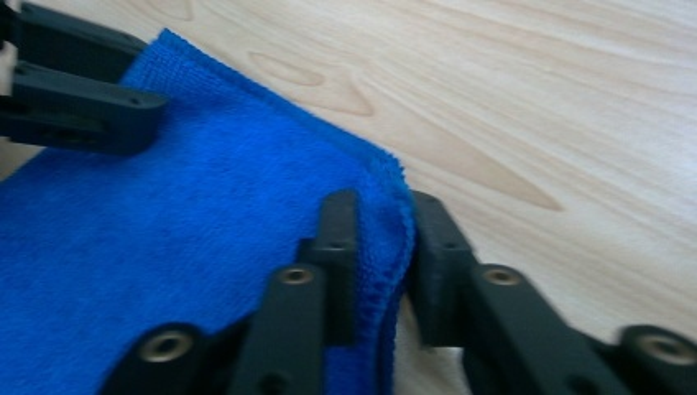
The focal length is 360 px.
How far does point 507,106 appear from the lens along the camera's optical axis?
134 millimetres

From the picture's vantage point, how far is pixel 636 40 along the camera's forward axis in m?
0.145

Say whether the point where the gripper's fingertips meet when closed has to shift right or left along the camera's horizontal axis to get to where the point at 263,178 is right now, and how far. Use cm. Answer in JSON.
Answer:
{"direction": "left", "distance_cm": 3.4}

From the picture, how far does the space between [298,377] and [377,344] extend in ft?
0.121

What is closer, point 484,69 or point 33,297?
point 33,297

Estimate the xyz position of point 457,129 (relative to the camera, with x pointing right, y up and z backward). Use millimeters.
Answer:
(40, 25, -131)

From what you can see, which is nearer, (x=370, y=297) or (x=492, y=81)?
(x=370, y=297)

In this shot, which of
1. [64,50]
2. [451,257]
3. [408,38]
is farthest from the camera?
[408,38]

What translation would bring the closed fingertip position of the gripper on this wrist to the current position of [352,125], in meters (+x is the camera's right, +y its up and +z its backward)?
(-0.007, 0.033, -0.021)

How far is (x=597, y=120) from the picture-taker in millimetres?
130

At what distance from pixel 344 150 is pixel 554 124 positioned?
80 mm

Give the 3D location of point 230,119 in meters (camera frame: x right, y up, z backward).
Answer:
(-0.039, 0.026, -0.120)

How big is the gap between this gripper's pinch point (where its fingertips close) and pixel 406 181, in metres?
0.016

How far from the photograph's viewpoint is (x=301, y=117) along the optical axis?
11.6 centimetres

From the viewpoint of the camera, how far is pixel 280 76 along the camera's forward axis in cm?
14.6

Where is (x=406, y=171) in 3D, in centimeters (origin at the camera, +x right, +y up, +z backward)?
(2.0, 0.8, -12.0)

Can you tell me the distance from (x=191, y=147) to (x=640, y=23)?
0.185 m

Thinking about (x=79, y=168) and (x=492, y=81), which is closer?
(x=79, y=168)

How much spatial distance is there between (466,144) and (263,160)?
0.071 metres

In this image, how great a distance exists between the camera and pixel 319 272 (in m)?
0.068

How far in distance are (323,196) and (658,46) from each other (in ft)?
0.496

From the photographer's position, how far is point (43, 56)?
10.0 centimetres

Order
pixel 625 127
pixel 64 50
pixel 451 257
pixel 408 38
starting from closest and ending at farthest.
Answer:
pixel 451 257 → pixel 64 50 → pixel 625 127 → pixel 408 38

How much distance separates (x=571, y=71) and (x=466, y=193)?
71 millimetres

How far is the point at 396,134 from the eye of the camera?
0.431 ft

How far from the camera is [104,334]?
0.282ft

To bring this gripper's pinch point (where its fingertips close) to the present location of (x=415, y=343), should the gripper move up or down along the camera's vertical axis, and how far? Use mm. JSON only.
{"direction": "down", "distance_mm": 33}
